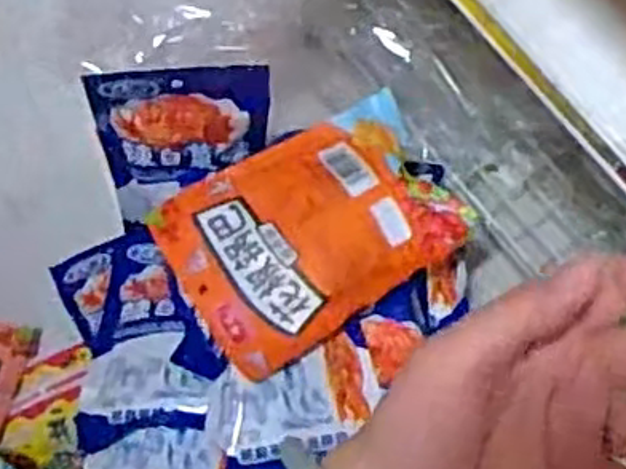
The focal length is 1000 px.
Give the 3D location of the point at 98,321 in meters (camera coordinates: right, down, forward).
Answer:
(-0.186, 0.075, 0.857)

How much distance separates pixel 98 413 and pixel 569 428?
468 millimetres

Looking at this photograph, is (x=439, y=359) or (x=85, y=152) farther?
(x=85, y=152)

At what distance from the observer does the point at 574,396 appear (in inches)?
14.72

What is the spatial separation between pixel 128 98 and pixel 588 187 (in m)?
0.395

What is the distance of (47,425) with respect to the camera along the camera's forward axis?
2.782 ft

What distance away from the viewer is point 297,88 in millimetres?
884

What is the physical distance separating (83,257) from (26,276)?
0.114m

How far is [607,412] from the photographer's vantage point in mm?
379

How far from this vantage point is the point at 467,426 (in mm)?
348

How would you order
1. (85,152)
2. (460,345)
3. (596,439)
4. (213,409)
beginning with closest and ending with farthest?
(460,345)
(596,439)
(213,409)
(85,152)

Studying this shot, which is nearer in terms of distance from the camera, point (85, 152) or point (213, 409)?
point (213, 409)

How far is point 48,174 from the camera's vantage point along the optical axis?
101.4cm

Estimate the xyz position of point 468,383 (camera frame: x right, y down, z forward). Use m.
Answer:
(0.051, 0.049, 0.340)

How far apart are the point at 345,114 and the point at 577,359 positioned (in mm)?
475

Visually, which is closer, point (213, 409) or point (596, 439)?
point (596, 439)

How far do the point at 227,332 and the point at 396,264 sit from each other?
13.9cm

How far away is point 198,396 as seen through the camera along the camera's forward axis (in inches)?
29.94

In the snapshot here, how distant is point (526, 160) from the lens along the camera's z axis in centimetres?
92.0

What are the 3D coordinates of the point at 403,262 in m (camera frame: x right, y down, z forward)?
(0.067, 0.020, 0.767)

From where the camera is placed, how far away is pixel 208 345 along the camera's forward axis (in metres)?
0.751

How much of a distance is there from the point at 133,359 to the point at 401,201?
0.245 m

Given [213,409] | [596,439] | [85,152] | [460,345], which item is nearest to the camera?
[460,345]
